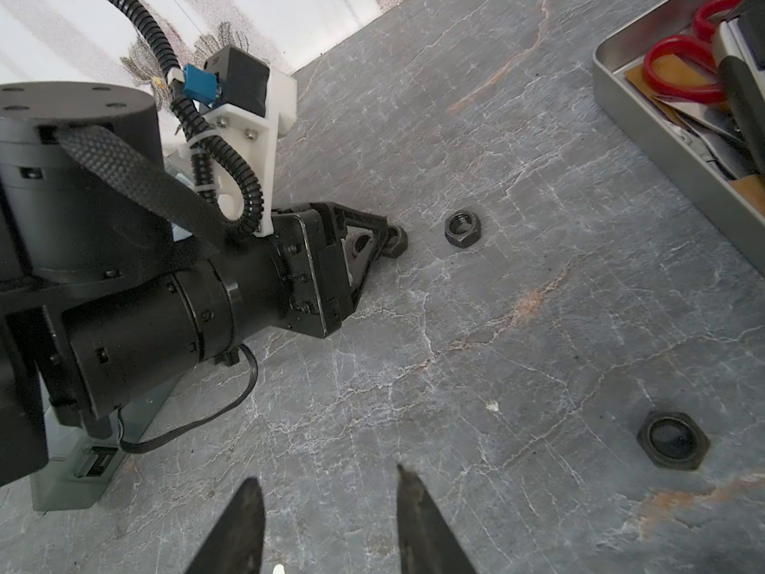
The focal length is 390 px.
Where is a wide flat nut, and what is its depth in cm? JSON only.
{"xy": [673, 439], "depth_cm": 16.3}
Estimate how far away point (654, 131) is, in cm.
19.8
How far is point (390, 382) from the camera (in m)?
0.249
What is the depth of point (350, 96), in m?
0.392
